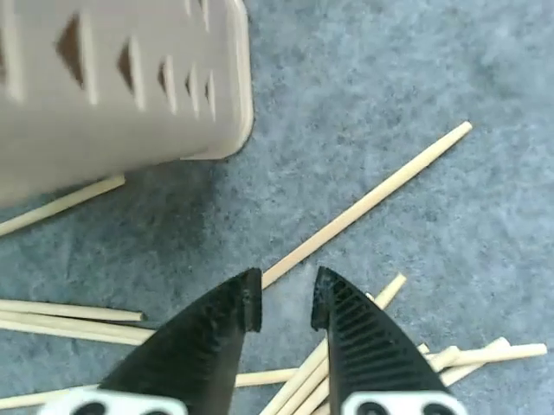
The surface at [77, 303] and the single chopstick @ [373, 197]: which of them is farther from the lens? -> My answer is the surface at [77, 303].
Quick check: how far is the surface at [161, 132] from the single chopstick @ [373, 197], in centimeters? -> approx 10 cm
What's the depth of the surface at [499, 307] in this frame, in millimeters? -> That's 169 mm.
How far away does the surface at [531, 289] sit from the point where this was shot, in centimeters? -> Approximately 17 cm.
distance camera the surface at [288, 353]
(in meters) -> I'd estimate 0.19 m.
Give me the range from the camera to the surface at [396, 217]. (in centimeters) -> The surface at [396, 217] sits about 17 cm away.
